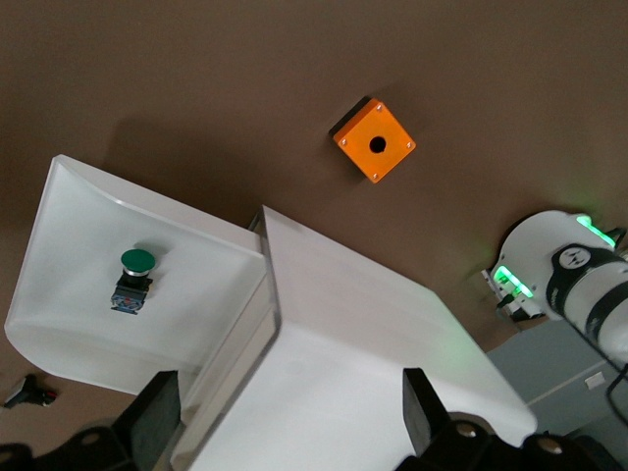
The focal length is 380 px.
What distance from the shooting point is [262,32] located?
1.481 feet

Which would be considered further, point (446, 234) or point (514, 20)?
point (446, 234)

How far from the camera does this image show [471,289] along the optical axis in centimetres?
70.6

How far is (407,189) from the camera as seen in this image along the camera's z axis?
58.3 cm

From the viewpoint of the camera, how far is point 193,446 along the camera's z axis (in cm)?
36.8

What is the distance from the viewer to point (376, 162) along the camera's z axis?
19.31 inches

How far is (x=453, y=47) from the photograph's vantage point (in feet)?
1.62

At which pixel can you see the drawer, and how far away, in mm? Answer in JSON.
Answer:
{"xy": [69, 246], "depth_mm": 465}

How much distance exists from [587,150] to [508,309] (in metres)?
0.31

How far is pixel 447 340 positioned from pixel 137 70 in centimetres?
51.5

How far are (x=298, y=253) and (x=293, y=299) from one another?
0.12 meters

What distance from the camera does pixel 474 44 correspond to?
495 mm

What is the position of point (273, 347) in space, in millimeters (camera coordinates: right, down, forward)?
(-35, 91, 311)

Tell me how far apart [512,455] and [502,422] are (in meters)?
0.38

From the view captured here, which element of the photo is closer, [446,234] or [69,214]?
[69,214]

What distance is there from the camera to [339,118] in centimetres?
51.4

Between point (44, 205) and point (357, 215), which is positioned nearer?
point (44, 205)

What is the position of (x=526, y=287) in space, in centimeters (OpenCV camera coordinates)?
(34.1, 8.1, 61.1)
